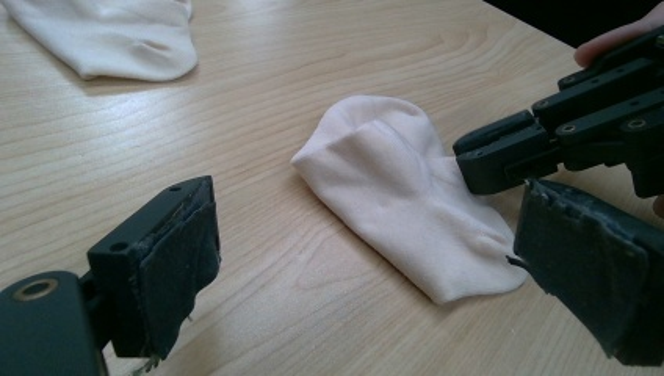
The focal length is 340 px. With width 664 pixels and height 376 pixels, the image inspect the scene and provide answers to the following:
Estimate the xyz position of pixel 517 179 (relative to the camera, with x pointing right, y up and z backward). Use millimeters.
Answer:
(86, 4, -156)

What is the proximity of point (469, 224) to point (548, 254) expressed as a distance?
61 mm

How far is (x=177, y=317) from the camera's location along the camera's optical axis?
0.07 m

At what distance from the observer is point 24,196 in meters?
0.12

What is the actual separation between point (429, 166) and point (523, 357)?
0.09m

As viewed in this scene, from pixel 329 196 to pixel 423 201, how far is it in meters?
0.04

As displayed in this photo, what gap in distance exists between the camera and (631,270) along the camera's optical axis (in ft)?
0.20

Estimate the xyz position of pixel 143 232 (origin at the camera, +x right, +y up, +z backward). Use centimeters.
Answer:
(-3.6, -0.8, -6.4)

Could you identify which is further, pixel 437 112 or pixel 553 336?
pixel 437 112

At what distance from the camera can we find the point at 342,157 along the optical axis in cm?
15.1

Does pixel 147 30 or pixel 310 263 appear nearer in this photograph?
pixel 310 263

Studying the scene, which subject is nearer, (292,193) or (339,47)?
(292,193)

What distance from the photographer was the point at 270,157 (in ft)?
0.55

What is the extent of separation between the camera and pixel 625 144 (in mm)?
130

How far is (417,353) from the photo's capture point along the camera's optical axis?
0.388 ft

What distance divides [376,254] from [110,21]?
19.8 centimetres

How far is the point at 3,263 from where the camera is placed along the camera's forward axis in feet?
0.35

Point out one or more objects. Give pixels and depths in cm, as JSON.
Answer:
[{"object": "pale pink sock", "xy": [392, 188], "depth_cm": 14.6}]
